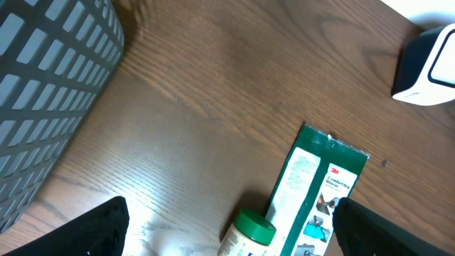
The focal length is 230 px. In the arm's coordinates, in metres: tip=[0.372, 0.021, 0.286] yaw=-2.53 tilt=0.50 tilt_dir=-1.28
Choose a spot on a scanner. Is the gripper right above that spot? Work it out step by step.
Scanner: pixel (429, 62)
Spot straight below the gripper: (197, 150)
Offset right in the picture ≈ 0.363 m
Offset up in the picture ≈ 0.148 m
Picture right, in the arm's axes = (cos(yaw), sin(yaw)) = (cos(-2.53), sin(-2.53)) = (-0.819, -0.574)
Picture up, in the arm's axes = (-sin(yaw), cos(yaw)) = (0.574, -0.819)
Move = offset right × picture right + offset up × picture up = 0.363 × (-0.819, -0.574) + 0.148 × (0.574, -0.819) = (-0.212, -0.330) m
Target = tip + move = (0.372, 0.021) + (-0.212, -0.330) = (0.160, -0.309) m
Length of the move = √((-0.212)² + (-0.330)²) = 0.392 m
Lined up (within 0.02 m)? 0.392 ≥ 0.02, so no
